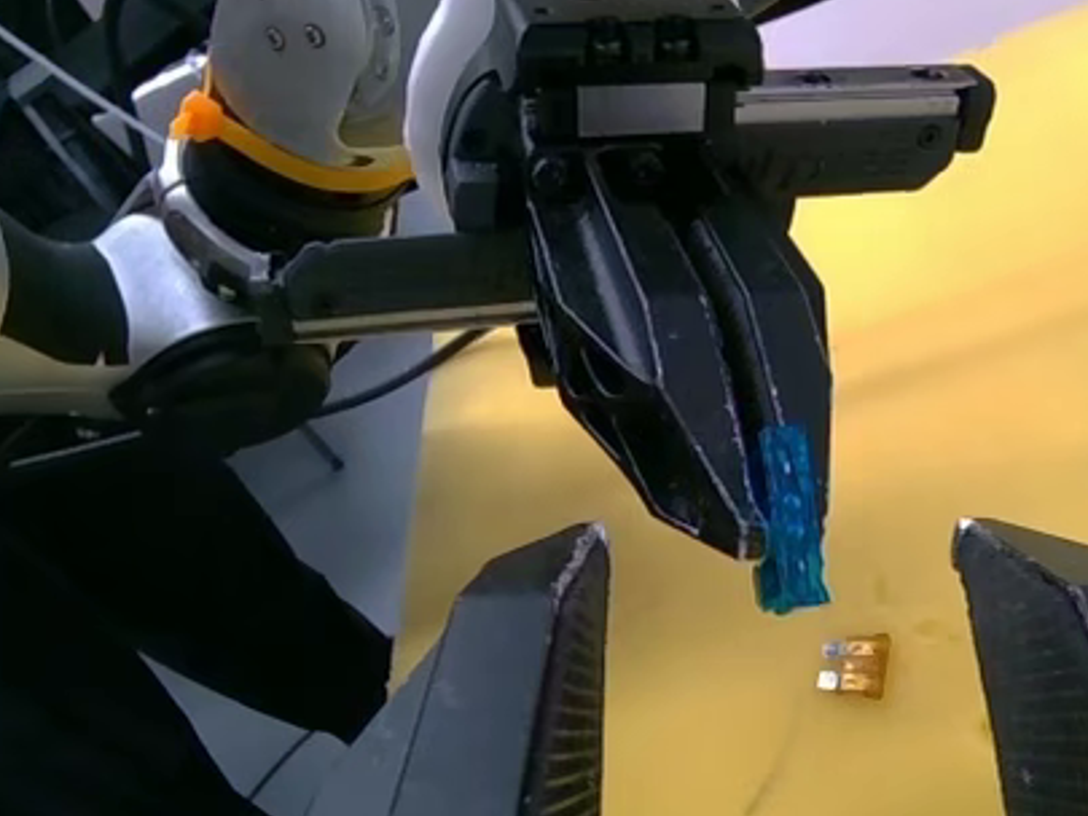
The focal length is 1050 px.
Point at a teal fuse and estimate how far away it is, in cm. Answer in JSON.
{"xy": [788, 522], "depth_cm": 10.7}
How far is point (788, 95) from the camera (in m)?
0.154
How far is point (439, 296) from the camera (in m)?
0.161
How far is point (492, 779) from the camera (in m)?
0.063
